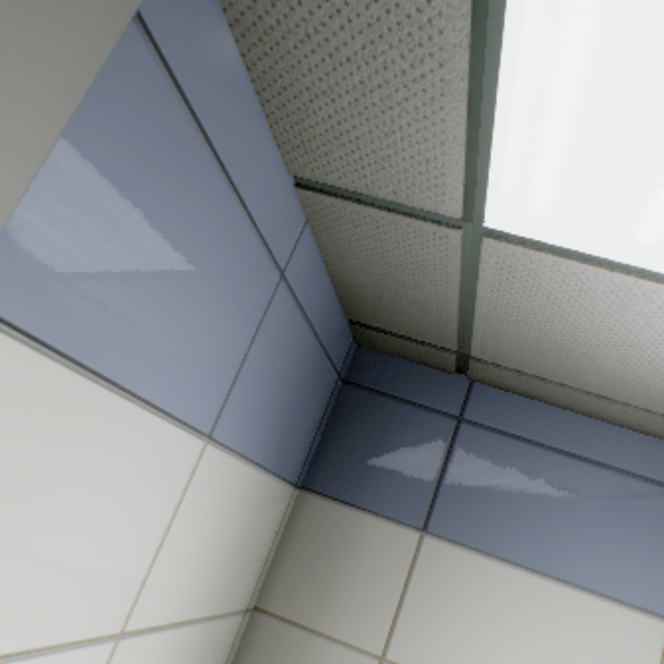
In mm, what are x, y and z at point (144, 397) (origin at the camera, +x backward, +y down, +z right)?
(-1353, 136, -378)

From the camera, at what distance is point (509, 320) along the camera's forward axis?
6.53ft

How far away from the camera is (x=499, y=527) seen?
2506mm

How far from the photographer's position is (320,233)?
6.37 ft

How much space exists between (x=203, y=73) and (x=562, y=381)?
171cm

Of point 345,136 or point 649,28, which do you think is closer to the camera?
point 649,28

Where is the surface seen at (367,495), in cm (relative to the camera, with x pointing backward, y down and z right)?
(-265, 69, 16)

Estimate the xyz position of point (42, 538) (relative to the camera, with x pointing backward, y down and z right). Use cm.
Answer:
(-118, 37, -50)

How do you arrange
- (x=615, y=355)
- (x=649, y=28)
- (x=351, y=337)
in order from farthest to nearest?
(x=351, y=337) → (x=615, y=355) → (x=649, y=28)

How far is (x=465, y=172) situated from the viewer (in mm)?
1382

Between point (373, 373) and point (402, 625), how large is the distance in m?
1.05

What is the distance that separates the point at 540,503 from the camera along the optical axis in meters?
2.51

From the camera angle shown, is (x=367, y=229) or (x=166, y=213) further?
(x=367, y=229)

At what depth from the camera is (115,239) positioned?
1120 mm

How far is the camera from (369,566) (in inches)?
100

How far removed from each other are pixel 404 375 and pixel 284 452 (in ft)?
2.37

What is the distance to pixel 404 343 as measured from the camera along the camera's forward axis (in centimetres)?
262

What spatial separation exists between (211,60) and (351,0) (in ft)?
1.01

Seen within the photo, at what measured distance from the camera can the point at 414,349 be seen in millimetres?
2643

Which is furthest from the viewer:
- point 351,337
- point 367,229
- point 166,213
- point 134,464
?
point 351,337

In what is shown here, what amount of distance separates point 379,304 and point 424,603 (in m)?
1.20

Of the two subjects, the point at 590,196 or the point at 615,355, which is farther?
the point at 615,355

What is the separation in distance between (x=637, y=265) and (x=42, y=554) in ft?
4.51
